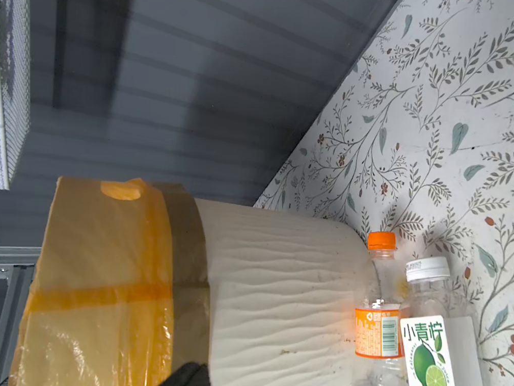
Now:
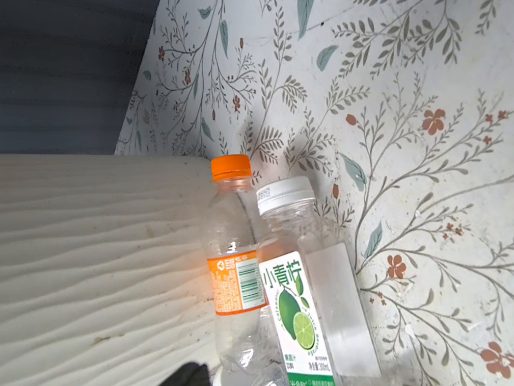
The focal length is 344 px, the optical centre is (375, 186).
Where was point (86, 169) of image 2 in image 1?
[283, 223]
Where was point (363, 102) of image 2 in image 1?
[502, 210]
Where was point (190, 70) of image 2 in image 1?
[345, 156]
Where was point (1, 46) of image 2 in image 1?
[217, 121]
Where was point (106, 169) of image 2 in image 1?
[293, 224]
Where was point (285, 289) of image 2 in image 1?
[423, 344]
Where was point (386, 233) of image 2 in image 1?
[512, 315]
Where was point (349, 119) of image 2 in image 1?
[488, 220]
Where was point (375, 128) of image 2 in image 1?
[511, 232]
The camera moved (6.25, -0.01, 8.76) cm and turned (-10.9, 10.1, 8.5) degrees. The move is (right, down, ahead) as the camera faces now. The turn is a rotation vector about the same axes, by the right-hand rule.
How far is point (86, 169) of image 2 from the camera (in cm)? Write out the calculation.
Same point in image 1: (283, 223)
Lens distortion: small
Corrected for the turn = (283, 223) rotated by (10.9, -10.1, -8.5) degrees = (217, 176)
Parallax in x = 217 - 86 = 131 px
Pixels from centre = 217 - 375 = -158 px
Depth = (focal length × move right - pixels from centre × move ahead) / parallax = (344 × 6.25 - (-158) × 8.76) / 131 = (2150 - (-1384.08)) / 131 = 3534.08 / 131 = 27.0 cm
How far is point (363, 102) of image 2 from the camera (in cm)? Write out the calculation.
Same point in image 1: (502, 210)
Lens distortion: small, but non-square pixels can throw off triangulation
Estimated depth ≈ 22.6 cm
